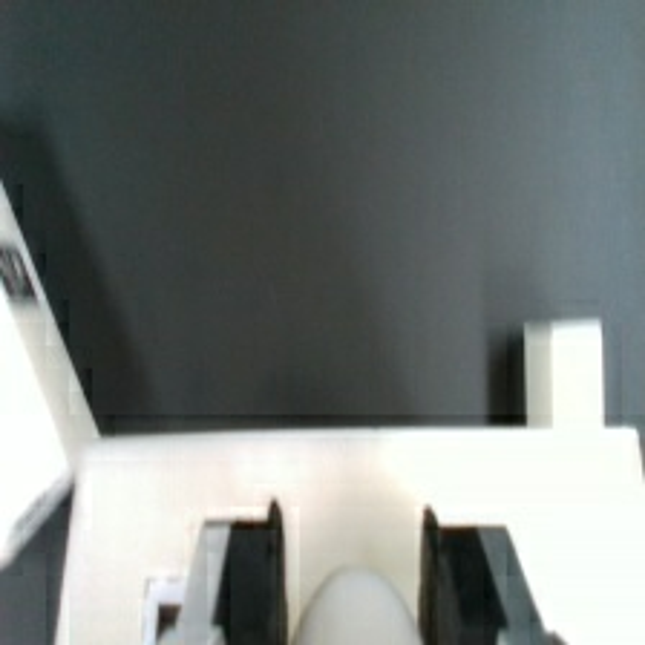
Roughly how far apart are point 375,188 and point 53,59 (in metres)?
0.17

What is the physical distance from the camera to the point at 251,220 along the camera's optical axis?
225mm

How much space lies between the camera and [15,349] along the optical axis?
196 mm

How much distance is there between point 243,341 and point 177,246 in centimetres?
4.2

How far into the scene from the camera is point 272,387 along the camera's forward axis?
22.4 cm

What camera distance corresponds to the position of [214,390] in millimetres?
225

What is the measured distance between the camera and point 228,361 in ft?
0.74

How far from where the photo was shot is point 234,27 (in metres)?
0.23

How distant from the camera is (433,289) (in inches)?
8.74

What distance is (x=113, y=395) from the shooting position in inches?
8.90

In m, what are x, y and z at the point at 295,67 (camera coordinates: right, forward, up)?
(-0.016, 0.226, 0.070)

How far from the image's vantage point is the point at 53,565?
22.6 cm

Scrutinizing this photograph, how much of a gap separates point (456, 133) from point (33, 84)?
0.21 m

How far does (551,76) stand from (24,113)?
0.26 metres

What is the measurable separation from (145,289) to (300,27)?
10.6cm

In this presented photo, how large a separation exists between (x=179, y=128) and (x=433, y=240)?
12.9cm

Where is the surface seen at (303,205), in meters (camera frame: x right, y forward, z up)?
(-0.012, 0.225, 0.031)

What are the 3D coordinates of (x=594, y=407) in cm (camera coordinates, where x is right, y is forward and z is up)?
(11.1, 18.9, -2.1)
